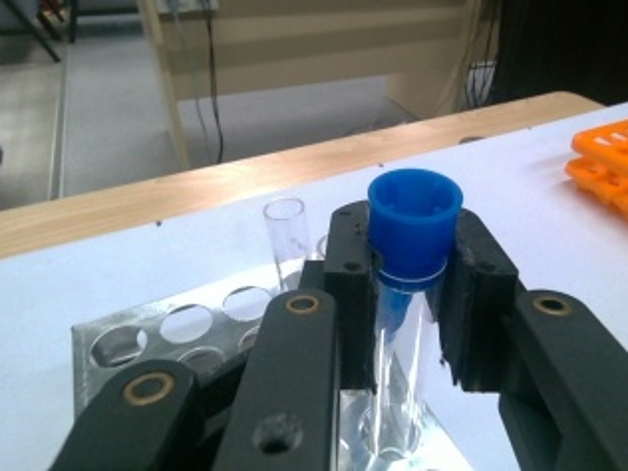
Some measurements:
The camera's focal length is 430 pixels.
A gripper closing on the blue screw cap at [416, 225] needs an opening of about 2 cm.
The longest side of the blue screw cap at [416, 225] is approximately 3 cm.
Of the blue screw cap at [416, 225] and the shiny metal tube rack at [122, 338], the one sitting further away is the shiny metal tube rack.
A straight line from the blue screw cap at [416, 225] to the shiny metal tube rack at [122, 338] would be 12 cm long.
